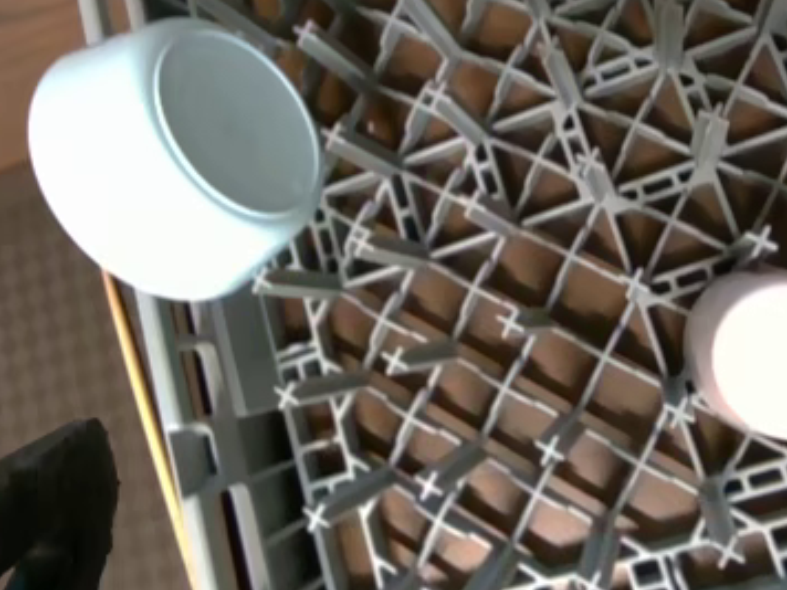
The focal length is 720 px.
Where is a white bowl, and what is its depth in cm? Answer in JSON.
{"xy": [175, 151], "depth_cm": 25.5}
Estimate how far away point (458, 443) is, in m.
0.37
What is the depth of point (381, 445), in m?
0.39
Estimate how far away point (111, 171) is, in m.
0.25
